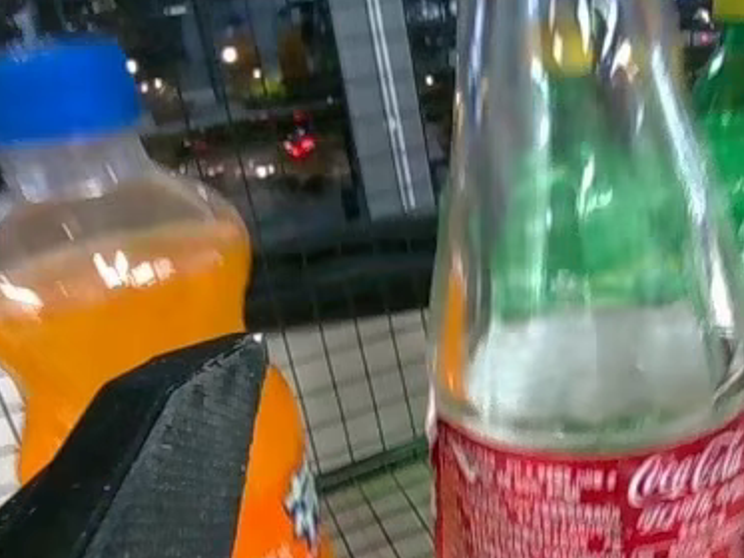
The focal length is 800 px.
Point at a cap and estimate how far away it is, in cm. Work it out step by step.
Location: (66, 90)
Opposite edges: (41, 45), (61, 141)
Apparent size = √((61 - 41)² + (141 - 45)²) = 98 px
Real size ≈ 1.8 cm
Depth = focal length × real size / apparent size = 800 × 1.8 / 98 = 14.7 cm
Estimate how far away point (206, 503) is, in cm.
8.1
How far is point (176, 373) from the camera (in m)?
0.081
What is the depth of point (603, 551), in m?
0.110
